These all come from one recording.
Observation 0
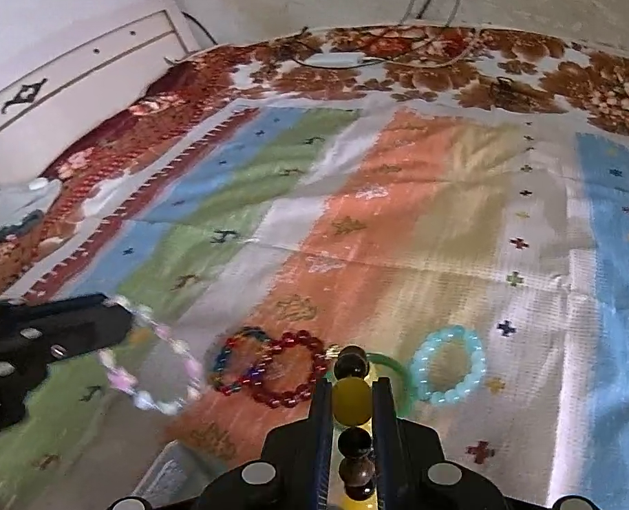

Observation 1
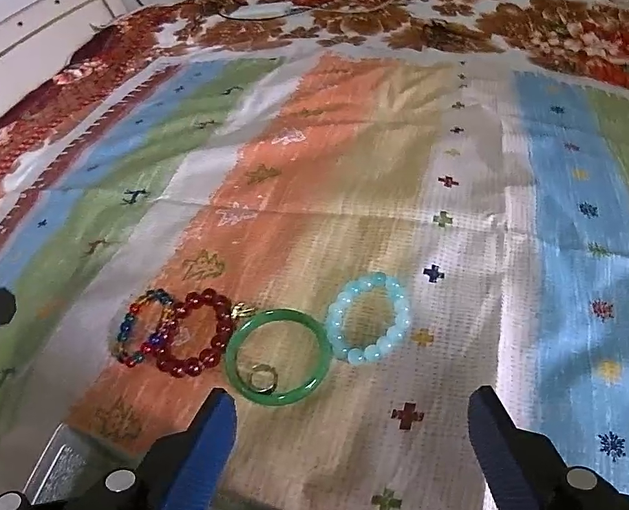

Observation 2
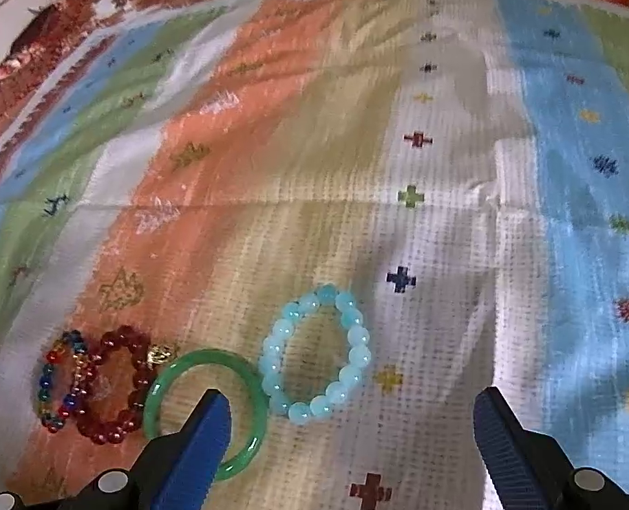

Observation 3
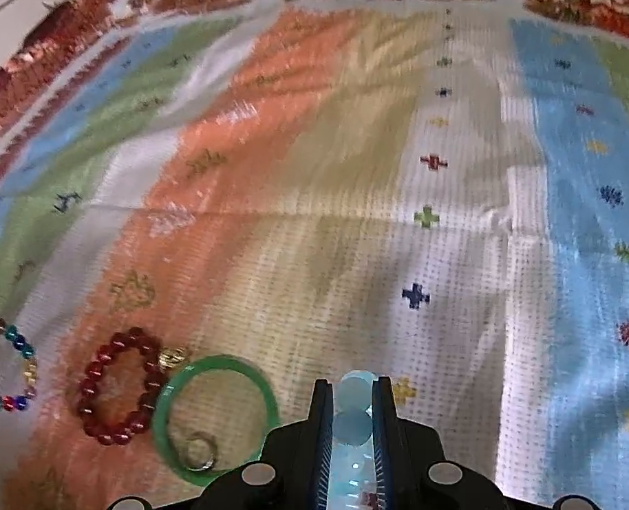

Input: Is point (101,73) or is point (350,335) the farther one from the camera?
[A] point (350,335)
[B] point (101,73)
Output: B
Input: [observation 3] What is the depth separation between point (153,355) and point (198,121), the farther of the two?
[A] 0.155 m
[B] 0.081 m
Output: A
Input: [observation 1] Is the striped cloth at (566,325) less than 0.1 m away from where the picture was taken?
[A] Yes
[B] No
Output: B
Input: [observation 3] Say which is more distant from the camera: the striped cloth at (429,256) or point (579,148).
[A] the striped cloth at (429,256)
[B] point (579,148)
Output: B
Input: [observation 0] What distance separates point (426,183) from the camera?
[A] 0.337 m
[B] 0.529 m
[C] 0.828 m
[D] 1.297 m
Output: B
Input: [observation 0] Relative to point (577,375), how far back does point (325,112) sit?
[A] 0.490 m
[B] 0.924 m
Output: A
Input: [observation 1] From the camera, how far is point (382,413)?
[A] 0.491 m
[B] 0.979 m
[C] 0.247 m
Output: C
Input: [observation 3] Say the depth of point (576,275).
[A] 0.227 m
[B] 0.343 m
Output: A
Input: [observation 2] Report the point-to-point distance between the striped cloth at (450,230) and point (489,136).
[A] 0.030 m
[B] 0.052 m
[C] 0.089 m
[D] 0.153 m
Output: C
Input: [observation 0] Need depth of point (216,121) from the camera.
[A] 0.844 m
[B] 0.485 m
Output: A
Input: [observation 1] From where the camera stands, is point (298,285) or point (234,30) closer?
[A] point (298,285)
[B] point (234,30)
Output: A
